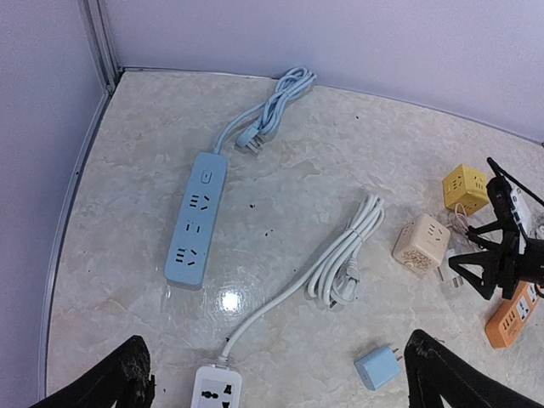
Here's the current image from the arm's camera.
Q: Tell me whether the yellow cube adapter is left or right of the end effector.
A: Right
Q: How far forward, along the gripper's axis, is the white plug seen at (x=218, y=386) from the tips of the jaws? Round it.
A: 10 centimeters
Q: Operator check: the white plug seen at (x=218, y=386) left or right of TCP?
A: Left
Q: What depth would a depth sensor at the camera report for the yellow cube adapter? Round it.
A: 41 centimeters
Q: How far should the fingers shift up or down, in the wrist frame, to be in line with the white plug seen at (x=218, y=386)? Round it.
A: Down: 20 centimeters
